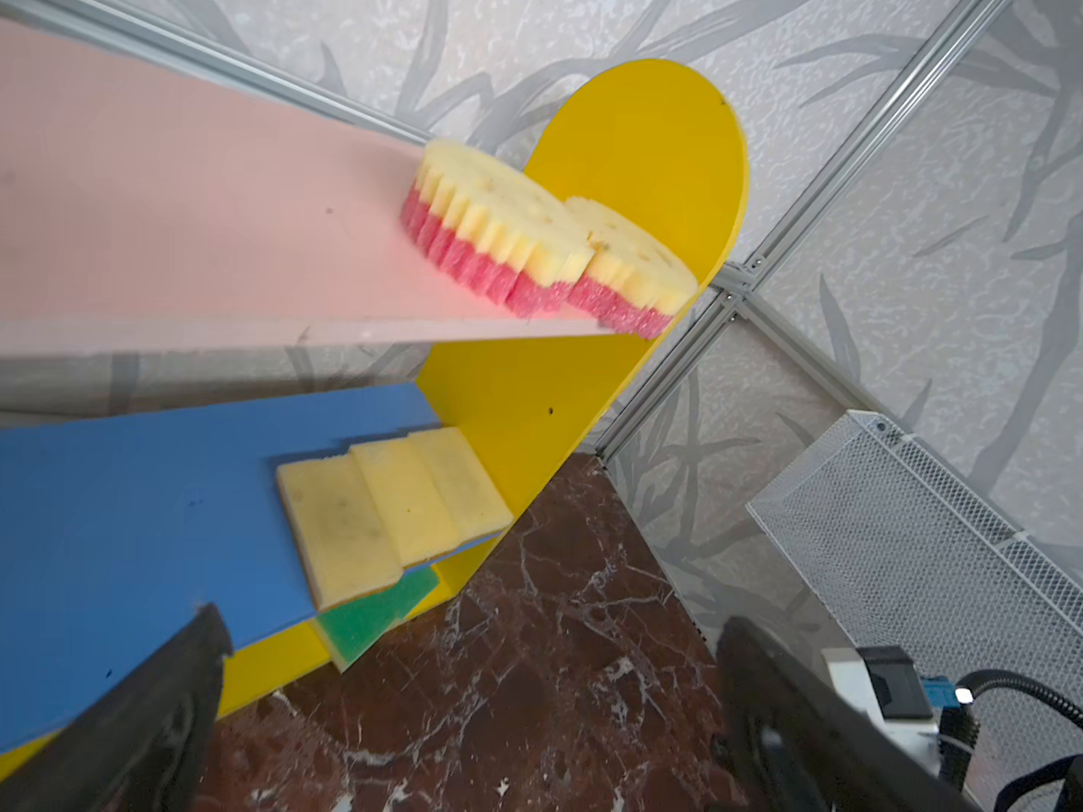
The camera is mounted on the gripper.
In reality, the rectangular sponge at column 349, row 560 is seven centimetres wide.
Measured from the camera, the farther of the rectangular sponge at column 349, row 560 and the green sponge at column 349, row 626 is the green sponge.
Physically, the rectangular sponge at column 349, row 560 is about twelve centimetres in length.
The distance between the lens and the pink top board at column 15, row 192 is sixteen centimetres.
